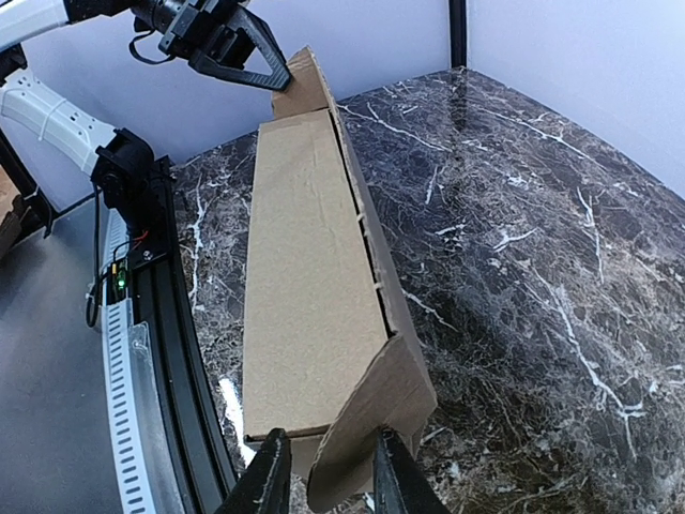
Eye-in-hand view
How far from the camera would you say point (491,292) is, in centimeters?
35.6 centimeters

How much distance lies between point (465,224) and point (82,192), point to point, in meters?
0.719 meters

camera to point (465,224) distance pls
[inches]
16.7 inches

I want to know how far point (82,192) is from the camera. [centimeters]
63.5 centimeters

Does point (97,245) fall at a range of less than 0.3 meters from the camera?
no

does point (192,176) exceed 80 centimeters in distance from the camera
no

